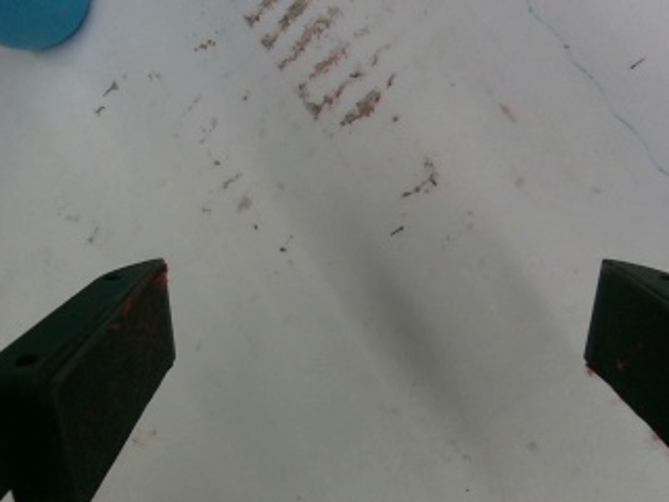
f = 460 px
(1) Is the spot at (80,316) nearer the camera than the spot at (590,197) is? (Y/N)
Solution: Y
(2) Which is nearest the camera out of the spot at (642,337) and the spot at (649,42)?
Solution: the spot at (642,337)
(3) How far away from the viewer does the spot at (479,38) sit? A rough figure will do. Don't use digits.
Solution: one hundred eighty-eight millimetres
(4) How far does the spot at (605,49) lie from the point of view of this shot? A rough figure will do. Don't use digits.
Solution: one hundred seventy-six millimetres
